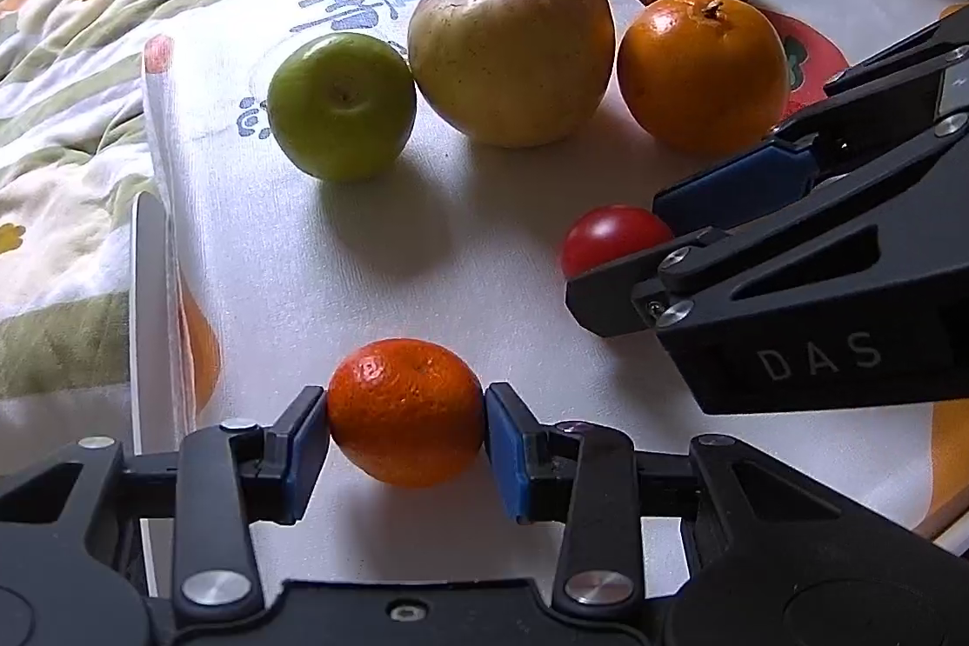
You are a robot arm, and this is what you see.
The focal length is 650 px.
Prompt: Would a 9 cm slot accommodate the green apple near x=339, y=104 widthwise? (Y/N)
Response: Y

Prompt: What's the depth of the brownish apple near x=513, y=42 in this frame, in cm?
Response: 18.4 cm

Prompt: how far away is the green apple near x=339, y=104 from the tomato near x=604, y=234
Measure in cm.
Response: 9.2 cm

